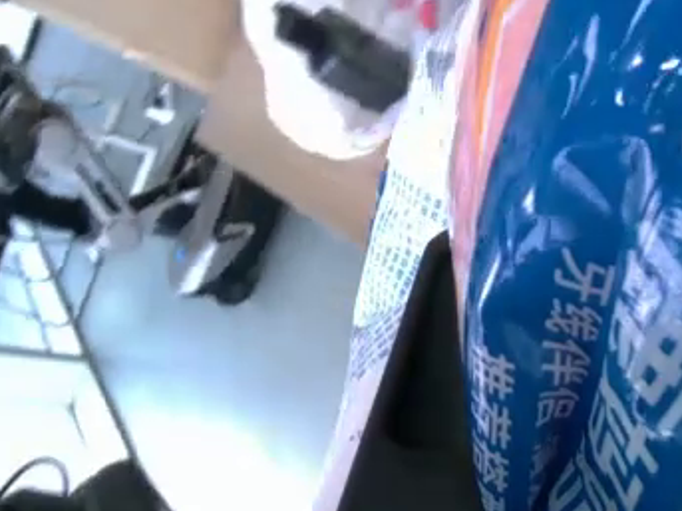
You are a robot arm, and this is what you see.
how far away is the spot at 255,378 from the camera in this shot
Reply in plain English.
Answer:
Its depth is about 7 ft.
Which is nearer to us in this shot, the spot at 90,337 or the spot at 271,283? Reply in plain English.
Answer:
The spot at 271,283 is closer to the camera.
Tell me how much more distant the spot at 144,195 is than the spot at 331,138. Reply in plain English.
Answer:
Around 6 ft, I think.
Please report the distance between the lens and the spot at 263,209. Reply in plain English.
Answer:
That's 7 ft.
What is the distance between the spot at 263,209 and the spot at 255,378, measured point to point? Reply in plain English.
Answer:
About 2 ft, straight-line.
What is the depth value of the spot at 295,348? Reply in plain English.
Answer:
The spot at 295,348 sits about 7 ft away.
